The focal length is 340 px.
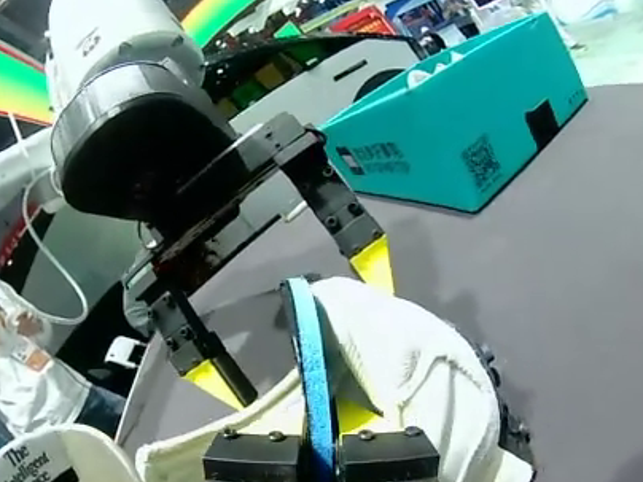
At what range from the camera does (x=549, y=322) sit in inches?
6.49

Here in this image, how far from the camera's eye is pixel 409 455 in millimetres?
68

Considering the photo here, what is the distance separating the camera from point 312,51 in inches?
94.40

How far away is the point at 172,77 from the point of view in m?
0.12

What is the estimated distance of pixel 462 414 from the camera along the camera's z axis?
0.09 meters

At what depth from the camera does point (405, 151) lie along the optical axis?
1.172 ft

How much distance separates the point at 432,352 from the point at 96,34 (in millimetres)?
244

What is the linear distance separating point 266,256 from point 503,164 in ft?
1.63

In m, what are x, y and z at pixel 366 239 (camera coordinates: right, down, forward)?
(0.020, -0.001, 0.148)

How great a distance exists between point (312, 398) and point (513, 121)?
350 mm

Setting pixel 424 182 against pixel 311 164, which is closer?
pixel 311 164

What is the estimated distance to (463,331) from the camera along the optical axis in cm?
20.9

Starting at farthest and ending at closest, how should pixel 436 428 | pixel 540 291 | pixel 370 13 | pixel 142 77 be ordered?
pixel 370 13, pixel 540 291, pixel 142 77, pixel 436 428

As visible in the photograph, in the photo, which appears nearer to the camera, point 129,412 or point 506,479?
point 506,479

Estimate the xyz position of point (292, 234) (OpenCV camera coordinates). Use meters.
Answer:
(-0.061, -0.014, 0.698)

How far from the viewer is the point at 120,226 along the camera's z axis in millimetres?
2261

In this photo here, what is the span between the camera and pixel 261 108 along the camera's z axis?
7.800ft

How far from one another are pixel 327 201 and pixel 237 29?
6638mm

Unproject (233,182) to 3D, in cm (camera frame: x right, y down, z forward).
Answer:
(-4.2, -2.9, 15.7)

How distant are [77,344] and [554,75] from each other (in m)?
3.04

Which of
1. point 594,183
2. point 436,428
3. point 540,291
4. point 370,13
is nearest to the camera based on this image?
point 436,428

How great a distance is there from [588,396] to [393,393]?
115 mm

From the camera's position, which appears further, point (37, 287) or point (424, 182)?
point (37, 287)
